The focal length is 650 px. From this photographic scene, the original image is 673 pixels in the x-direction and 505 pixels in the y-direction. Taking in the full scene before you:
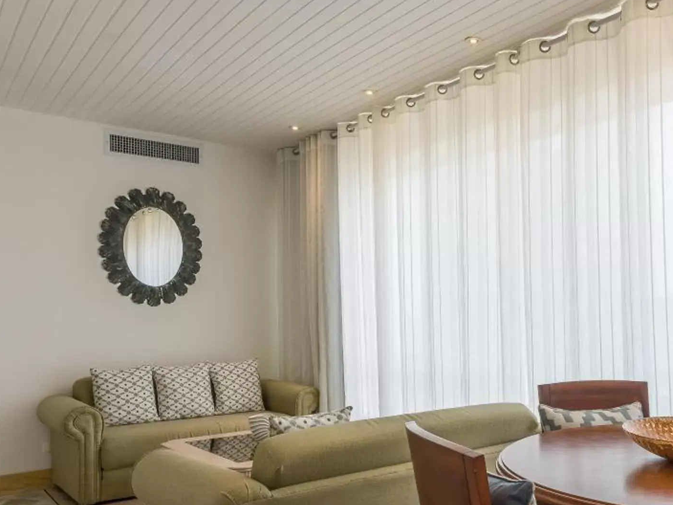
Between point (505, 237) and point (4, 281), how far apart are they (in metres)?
3.58

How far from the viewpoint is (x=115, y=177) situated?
5544 millimetres

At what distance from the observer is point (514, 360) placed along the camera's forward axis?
3.53m

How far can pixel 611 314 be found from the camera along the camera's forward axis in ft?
9.77

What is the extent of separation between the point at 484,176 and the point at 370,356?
5.46 feet

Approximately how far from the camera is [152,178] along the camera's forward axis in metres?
5.69

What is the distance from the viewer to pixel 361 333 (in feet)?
16.0

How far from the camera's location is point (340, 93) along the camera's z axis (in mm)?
4508

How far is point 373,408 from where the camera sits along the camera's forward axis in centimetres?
467

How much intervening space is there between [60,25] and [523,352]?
2.92m

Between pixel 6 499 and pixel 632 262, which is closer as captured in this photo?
pixel 632 262

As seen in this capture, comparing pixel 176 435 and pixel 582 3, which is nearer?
pixel 582 3

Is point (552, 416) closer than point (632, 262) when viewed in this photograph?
Yes

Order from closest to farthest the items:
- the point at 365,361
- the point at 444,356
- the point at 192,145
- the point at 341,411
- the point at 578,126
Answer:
the point at 341,411, the point at 578,126, the point at 444,356, the point at 365,361, the point at 192,145

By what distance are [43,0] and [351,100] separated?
1927mm

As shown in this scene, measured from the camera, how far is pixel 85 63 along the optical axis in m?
4.20

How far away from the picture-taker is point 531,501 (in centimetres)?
113

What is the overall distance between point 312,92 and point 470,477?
3697mm

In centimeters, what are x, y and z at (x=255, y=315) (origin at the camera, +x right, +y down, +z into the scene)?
(-67, 58, 606)

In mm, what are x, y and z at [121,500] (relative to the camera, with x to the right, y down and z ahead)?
(-1377, 1663, 4536)

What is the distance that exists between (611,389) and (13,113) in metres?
4.61

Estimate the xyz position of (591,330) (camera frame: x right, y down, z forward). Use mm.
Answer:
(1288, 392, 3063)

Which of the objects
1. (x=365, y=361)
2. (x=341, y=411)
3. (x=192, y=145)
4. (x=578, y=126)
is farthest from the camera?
(x=192, y=145)
